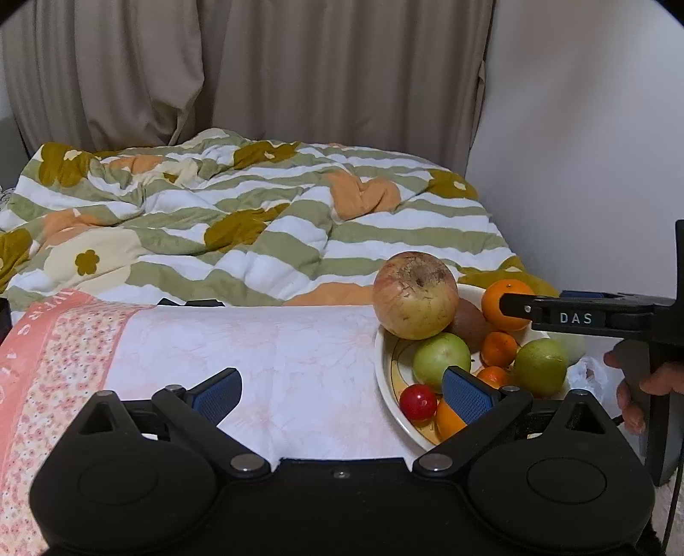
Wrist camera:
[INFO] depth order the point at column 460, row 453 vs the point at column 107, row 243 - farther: the point at column 107, row 243
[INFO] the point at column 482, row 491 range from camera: 49 millimeters
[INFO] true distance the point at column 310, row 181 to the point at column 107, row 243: 569 millimeters
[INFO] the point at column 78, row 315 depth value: 278 millimeters
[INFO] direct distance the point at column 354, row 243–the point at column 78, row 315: 587 millimeters
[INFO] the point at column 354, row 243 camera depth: 736 millimeters
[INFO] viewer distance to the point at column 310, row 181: 864 millimeters
